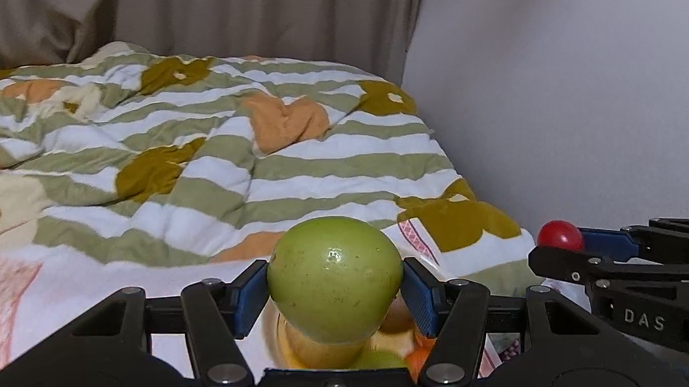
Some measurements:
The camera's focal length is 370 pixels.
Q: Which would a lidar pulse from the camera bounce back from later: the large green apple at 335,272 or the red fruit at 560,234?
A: The red fruit
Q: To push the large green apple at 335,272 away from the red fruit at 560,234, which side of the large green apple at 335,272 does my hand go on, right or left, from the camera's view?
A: Right
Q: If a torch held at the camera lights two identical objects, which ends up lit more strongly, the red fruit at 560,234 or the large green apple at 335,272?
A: The large green apple
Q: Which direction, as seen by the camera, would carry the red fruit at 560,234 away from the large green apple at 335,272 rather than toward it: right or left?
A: Right
